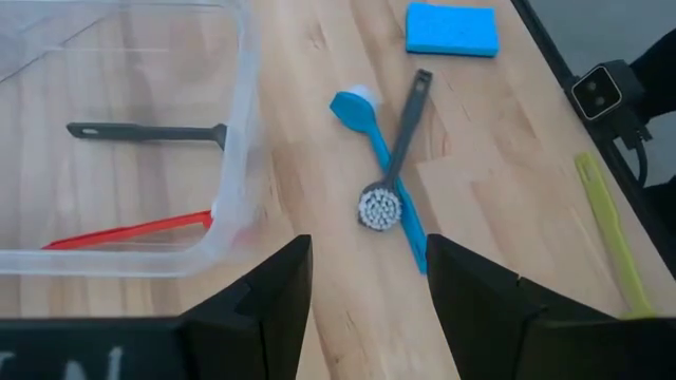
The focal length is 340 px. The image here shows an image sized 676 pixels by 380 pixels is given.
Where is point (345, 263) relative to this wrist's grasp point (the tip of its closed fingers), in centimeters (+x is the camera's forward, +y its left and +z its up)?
(21.3, 0.5, -4.7)

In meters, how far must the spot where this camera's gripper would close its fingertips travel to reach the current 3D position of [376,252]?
0.221

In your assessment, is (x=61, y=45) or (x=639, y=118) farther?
(x=61, y=45)

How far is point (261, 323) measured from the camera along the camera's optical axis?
0.192 ft

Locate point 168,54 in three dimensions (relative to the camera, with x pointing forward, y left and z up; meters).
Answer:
(0.396, 0.201, 0.162)

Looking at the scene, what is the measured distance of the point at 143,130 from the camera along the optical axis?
0.358 metres

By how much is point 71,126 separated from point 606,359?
450 millimetres

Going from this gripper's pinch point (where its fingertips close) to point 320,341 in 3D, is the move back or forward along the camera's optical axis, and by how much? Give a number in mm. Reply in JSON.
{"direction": "forward", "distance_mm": 191}

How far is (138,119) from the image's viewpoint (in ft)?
1.210

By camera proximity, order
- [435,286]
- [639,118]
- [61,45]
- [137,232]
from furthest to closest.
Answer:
[61,45], [639,118], [137,232], [435,286]

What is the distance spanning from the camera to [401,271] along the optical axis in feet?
1.051

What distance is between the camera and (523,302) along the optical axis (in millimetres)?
64

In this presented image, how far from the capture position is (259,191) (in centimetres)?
34.4

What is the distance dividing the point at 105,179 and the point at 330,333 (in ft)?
0.895

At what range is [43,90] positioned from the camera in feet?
1.247

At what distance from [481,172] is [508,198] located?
0.038m

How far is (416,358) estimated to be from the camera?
297 mm

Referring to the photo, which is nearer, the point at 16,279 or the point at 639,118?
the point at 16,279

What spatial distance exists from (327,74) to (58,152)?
0.299 meters

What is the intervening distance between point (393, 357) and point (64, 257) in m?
0.251

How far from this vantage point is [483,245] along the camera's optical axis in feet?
1.079

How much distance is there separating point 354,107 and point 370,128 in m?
0.027

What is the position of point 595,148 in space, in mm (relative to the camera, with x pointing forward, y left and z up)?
(363, -273, 48)

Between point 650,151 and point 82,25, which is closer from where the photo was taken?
point 650,151

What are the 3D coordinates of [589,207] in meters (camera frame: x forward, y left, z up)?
(0.342, -0.252, -0.014)

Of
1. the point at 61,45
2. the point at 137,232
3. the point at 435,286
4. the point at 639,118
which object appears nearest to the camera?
the point at 435,286

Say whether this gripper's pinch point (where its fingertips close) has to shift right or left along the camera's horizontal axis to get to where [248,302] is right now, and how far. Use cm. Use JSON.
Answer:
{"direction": "left", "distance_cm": 2.7}
